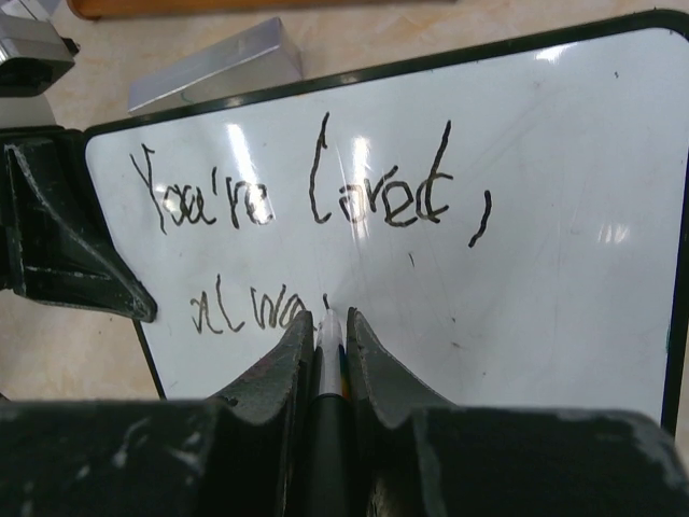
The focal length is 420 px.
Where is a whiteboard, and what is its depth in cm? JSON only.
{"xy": [544, 315], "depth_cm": 18.3}
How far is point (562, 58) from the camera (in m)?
0.149
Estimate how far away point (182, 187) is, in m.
0.226
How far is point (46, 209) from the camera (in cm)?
24.1
